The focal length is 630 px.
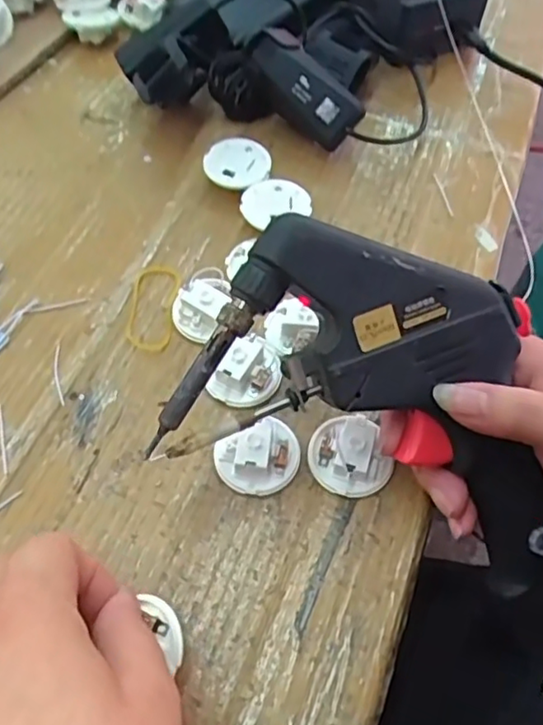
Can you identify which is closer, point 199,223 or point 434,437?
point 434,437

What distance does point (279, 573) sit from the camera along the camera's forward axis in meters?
0.268

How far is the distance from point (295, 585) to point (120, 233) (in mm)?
217

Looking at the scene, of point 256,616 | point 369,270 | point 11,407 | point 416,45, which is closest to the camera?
point 369,270

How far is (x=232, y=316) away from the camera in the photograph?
23.0 centimetres

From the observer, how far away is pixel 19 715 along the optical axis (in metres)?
0.156

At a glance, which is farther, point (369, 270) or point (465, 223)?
point (465, 223)

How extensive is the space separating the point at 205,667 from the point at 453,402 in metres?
0.142

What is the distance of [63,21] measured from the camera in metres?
0.438

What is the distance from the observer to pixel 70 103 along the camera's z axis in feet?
1.368

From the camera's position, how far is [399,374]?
0.241m

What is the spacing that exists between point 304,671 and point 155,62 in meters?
0.319

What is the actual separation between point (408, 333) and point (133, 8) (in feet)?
1.133

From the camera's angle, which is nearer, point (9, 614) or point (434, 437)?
point (9, 614)

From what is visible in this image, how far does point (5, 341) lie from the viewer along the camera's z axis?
12.67 inches

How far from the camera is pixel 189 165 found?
38.5 centimetres

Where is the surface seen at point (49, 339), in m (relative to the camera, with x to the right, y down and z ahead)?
(-0.114, -0.012, 0.324)

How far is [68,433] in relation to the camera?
0.298m

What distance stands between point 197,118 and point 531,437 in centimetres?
29.6

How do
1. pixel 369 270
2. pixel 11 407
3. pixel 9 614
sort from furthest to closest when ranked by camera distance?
pixel 11 407
pixel 369 270
pixel 9 614

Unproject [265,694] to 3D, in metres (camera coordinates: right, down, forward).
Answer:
(-0.002, 0.128, 0.246)

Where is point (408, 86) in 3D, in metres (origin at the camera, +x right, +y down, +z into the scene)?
(0.092, -0.185, 0.420)

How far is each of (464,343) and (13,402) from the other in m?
0.210
